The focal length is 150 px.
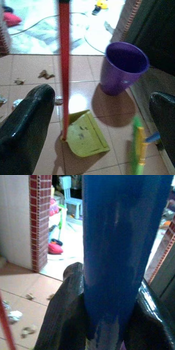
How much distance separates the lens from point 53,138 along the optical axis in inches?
32.44

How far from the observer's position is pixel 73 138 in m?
0.832

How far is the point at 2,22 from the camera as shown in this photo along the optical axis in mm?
962

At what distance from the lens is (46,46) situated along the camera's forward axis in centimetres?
118.2

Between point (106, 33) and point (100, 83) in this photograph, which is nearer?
point (100, 83)

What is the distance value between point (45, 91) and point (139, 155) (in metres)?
0.712

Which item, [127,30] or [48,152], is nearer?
[48,152]

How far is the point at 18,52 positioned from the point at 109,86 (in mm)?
708

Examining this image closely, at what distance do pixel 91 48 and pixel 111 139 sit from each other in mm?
760

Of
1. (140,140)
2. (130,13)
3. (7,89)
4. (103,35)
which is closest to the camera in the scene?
(140,140)

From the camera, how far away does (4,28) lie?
992mm

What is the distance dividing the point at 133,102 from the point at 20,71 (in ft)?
2.642

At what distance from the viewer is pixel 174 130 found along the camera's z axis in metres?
0.074

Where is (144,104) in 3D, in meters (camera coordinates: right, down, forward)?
(0.410, 0.123, 1.061)

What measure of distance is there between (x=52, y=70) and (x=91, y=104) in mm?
372

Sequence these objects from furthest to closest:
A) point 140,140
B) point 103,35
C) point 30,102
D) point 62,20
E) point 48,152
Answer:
point 103,35 > point 48,152 > point 140,140 > point 62,20 > point 30,102

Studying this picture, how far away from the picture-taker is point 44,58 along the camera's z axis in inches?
43.80

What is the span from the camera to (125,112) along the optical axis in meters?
0.996

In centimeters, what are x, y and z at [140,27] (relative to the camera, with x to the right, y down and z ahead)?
(40.8, -46.2, 113.4)

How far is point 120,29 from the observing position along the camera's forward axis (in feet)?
3.908

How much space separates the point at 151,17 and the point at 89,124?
0.865m

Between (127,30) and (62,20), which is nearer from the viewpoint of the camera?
(62,20)

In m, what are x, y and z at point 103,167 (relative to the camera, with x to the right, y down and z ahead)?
(0.088, 0.430, 0.795)
